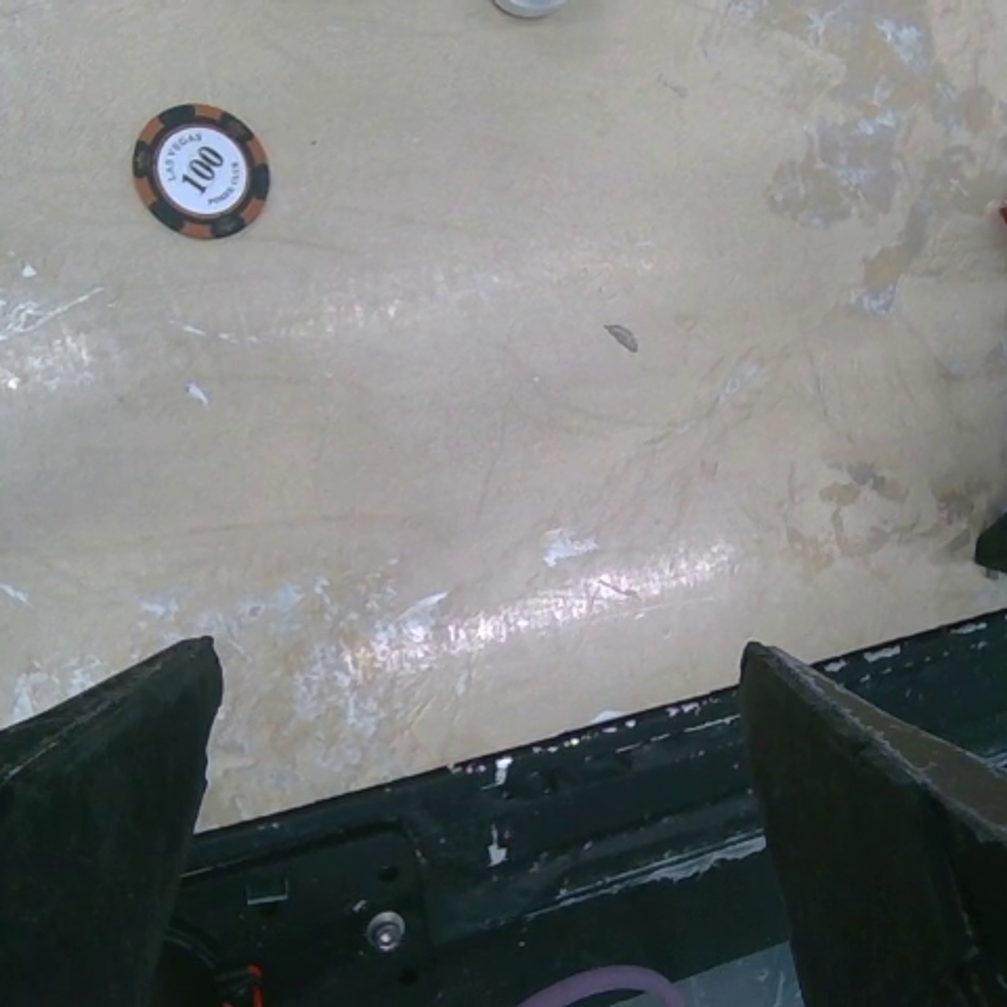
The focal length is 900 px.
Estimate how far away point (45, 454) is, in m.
0.273
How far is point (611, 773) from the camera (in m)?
0.341
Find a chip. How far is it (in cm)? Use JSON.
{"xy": [202, 179], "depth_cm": 27.6}
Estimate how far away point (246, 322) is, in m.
0.286
